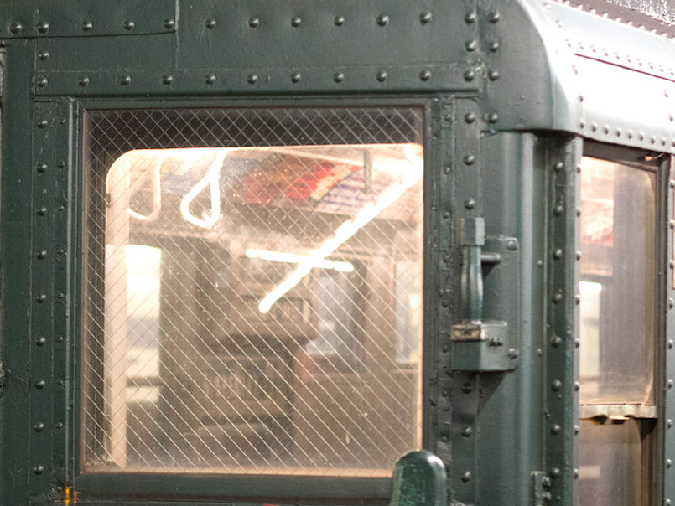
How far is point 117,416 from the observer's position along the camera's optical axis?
384 centimetres

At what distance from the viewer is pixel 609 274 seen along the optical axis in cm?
409

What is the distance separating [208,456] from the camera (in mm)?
3810

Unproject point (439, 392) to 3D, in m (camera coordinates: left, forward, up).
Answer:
(-0.23, 3.73, -0.32)

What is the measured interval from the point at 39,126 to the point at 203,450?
0.86 metres

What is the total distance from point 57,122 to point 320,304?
761 mm

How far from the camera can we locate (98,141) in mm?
3888

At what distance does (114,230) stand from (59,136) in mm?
259

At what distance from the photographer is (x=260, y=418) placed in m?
3.81

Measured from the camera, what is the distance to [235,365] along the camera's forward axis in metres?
3.82

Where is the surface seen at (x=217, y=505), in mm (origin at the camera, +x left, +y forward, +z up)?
(277, 3764, -585)

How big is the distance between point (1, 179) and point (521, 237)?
1.24 metres

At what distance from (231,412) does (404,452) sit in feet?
1.37

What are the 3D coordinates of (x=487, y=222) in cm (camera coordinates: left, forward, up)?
(-34, 375, 7)

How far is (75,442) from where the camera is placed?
3.82 metres

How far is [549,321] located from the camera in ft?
12.5

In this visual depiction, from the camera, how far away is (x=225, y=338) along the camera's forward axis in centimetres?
383

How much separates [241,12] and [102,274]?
0.69 metres
